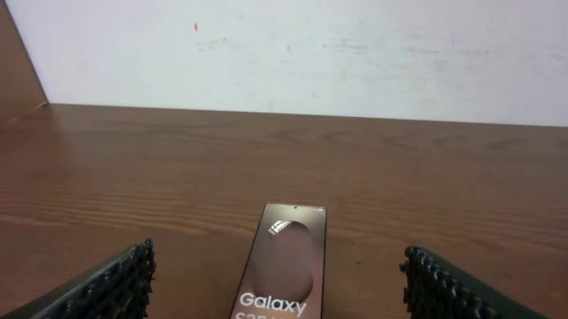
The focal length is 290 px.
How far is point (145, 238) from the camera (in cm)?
31.4
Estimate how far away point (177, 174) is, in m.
0.420
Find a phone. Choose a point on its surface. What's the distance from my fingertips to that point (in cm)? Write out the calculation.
Where the fingertips would meet: pixel (283, 261), depth ~ 9.5 cm
Phone: pixel (280, 287), depth ~ 26.1 cm
Ahead = object depth - fingertip depth = 26.1 - 9.5 = 16.6 cm
Right of the fingertips ~ -0.4 cm
Down from the fingertips ~ 8.2 cm
Straight-line distance = sqrt(ahead**2 + right**2 + down**2) = sqrt(16.6**2 + (-0.4)**2 + 8.2**2) = 18.5 cm
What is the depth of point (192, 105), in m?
0.615
